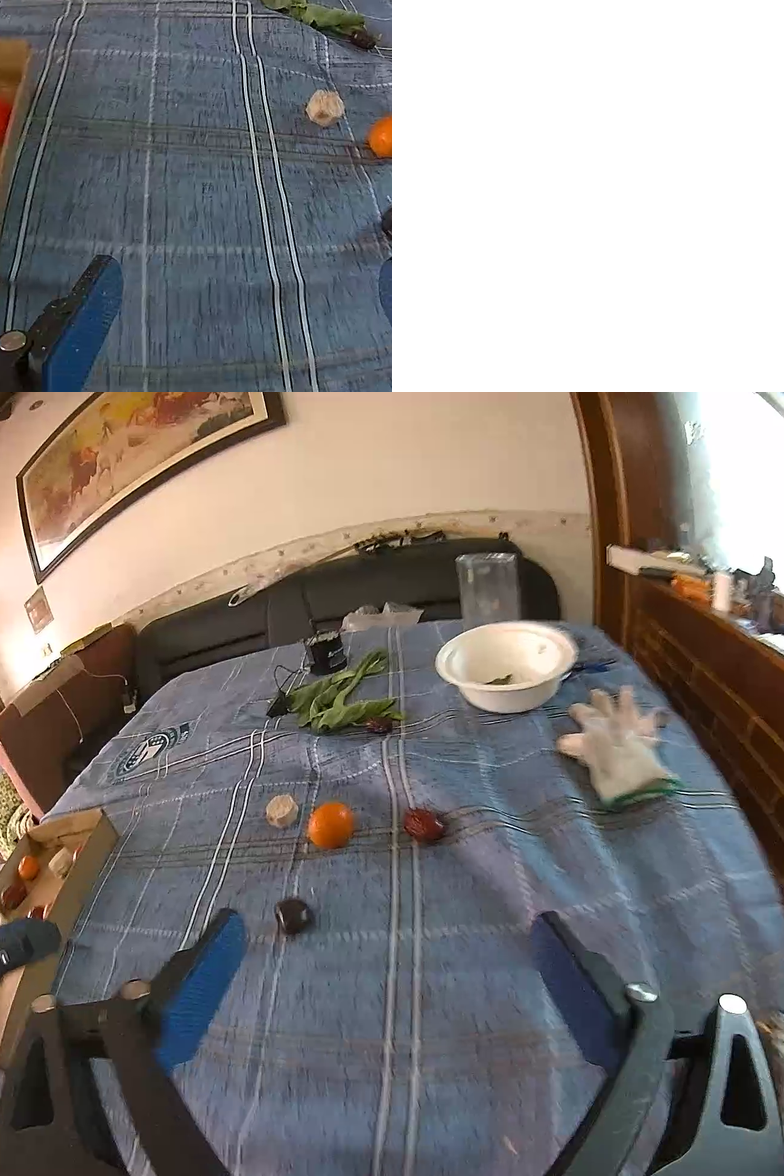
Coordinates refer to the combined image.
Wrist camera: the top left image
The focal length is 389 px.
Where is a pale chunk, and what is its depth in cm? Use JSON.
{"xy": [323, 107], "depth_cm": 28.8}
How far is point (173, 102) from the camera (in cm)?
27.1
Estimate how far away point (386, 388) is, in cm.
17.9
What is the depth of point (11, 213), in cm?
18.6
